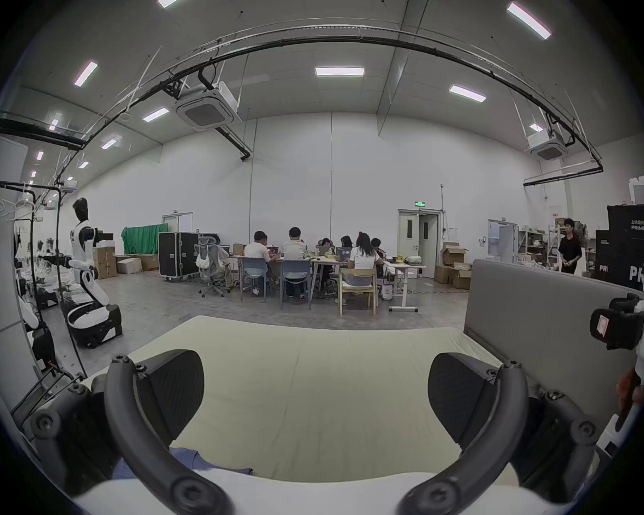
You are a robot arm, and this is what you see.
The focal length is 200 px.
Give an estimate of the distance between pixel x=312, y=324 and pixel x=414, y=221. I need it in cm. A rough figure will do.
489 centimetres

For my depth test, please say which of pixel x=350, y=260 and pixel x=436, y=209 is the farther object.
Pixel x=436, y=209

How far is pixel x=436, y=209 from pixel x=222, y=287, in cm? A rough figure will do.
645 centimetres

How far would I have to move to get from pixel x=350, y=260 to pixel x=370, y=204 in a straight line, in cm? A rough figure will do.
337 centimetres

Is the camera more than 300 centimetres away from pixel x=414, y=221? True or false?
True

